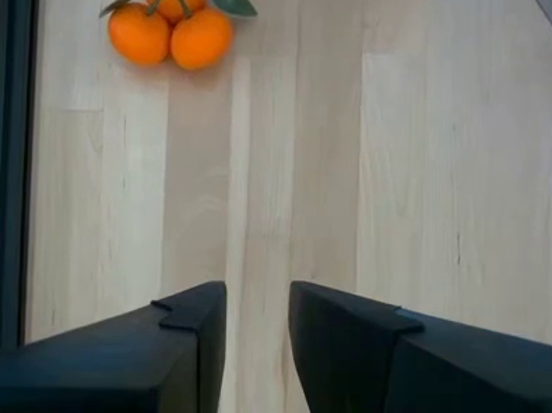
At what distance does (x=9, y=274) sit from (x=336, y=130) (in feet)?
0.849

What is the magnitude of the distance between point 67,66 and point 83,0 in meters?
0.052

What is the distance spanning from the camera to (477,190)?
34.5 centimetres

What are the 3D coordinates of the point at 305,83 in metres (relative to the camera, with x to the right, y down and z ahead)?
(0.020, -0.091, 0.342)

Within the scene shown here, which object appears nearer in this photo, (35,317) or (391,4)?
(35,317)

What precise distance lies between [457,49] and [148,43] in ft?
0.734

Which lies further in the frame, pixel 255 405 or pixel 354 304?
pixel 255 405

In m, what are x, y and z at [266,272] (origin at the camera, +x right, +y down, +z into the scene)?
(-0.008, 0.048, 0.327)

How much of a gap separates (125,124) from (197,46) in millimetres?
78

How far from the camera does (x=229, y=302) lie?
1.059ft

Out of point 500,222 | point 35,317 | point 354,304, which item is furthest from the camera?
point 500,222

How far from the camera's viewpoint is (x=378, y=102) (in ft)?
1.132

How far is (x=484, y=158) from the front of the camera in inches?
13.69

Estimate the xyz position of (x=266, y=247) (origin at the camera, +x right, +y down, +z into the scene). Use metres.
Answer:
(-0.008, 0.030, 0.329)

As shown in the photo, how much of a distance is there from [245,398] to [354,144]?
0.200 metres

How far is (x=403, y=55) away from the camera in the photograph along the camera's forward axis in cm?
35.0

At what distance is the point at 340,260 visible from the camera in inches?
13.09

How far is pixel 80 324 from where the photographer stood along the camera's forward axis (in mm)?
311

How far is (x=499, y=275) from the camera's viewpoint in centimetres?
34.1

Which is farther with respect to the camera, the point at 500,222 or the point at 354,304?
the point at 500,222

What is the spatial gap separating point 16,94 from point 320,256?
0.252 meters

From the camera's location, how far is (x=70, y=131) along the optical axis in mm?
323

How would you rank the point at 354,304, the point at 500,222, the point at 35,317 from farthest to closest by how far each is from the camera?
the point at 500,222, the point at 35,317, the point at 354,304
